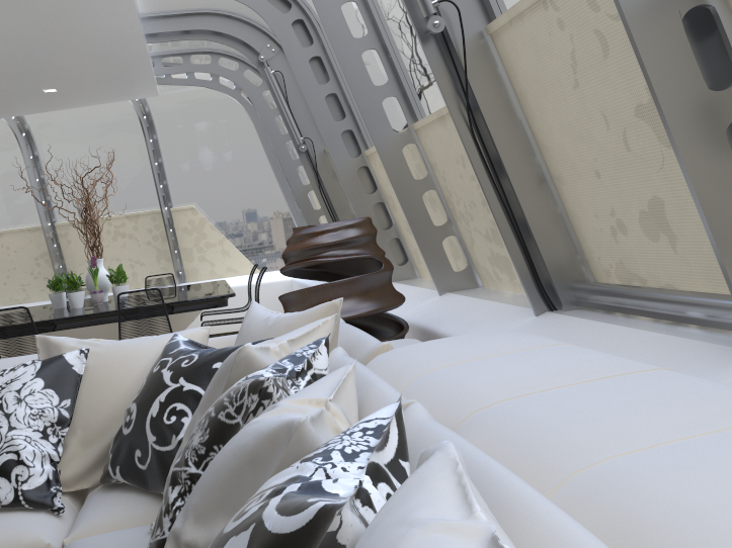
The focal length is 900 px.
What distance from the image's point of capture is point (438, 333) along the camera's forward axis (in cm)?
442

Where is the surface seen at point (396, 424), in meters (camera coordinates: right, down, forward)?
(0.05, 0.23, 1.39)

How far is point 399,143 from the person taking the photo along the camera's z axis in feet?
17.1

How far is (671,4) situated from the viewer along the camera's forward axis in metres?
2.19

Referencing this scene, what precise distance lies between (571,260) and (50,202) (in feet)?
30.7

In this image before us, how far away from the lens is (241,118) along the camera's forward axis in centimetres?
1122

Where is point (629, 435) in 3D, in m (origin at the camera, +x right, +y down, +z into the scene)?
(0.39, 0.24, 1.32)

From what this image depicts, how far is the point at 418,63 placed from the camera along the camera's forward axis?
4.81 metres

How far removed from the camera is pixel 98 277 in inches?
348

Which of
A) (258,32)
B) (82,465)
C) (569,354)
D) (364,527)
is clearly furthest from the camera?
(258,32)

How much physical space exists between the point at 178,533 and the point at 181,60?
901 centimetres

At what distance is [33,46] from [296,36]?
209 cm

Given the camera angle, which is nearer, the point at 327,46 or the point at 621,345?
the point at 621,345

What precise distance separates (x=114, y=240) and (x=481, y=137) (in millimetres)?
8864

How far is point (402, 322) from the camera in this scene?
182 inches

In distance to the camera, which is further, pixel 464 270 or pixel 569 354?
pixel 464 270

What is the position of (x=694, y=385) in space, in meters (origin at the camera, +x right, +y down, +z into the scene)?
(0.56, 0.19, 1.55)

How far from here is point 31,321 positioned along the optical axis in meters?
6.95

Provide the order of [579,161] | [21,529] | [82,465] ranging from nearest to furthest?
[21,529], [82,465], [579,161]

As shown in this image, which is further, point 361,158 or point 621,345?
point 361,158

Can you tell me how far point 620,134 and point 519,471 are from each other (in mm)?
1890

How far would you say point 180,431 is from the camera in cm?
257

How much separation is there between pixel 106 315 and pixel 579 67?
5378 millimetres
